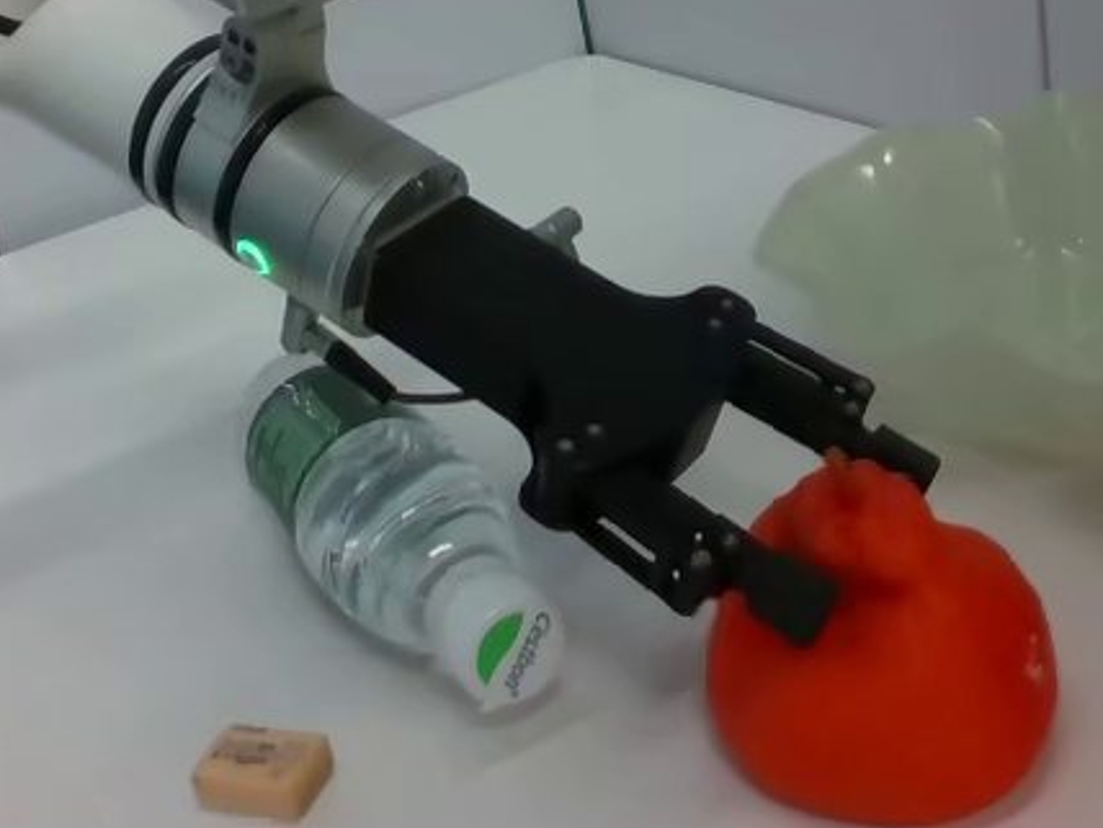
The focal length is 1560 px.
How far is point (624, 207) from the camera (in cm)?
77.4
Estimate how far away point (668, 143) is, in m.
0.847
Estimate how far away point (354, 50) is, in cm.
97.5
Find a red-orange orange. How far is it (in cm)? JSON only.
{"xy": [895, 677], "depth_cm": 35.4}
